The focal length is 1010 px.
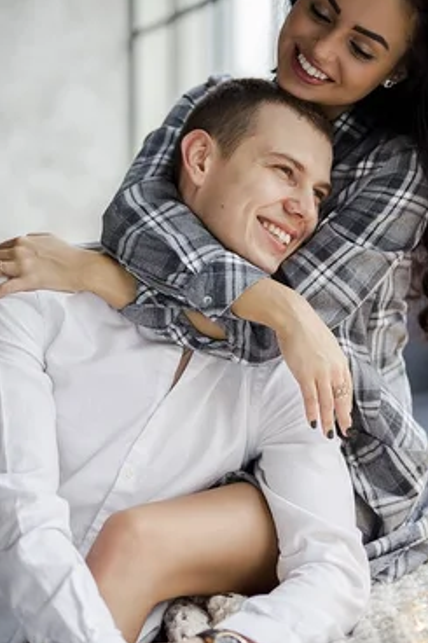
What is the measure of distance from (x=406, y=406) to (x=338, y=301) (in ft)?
0.91

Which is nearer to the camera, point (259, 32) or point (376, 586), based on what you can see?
point (376, 586)

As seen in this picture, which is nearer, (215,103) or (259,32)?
(215,103)

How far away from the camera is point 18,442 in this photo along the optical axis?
4.37 feet

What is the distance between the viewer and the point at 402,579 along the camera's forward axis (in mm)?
1550

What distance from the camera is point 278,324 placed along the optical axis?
53.6 inches

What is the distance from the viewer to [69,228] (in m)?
4.04

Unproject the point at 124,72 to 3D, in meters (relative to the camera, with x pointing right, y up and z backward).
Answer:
(-0.36, 1.02, -4.16)

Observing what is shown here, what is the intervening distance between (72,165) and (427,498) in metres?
2.67

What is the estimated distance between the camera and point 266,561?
1453mm

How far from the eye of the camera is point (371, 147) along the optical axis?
1687mm

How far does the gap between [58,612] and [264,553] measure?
1.23 ft

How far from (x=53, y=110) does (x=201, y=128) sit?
2.55 metres

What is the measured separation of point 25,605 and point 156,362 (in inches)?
16.7

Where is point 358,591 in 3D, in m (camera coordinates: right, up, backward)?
(0.20, -0.36, -1.35)

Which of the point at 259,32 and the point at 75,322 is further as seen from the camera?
the point at 259,32

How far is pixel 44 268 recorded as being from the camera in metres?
1.49

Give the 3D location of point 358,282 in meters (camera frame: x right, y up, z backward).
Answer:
(0.22, 0.06, -1.53)

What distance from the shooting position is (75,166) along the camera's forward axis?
406cm

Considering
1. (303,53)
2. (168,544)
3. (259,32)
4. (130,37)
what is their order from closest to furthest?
(168,544) → (303,53) → (259,32) → (130,37)

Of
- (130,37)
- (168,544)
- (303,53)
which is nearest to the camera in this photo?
(168,544)

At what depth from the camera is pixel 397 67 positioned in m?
1.66

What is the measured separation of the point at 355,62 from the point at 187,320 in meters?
0.50
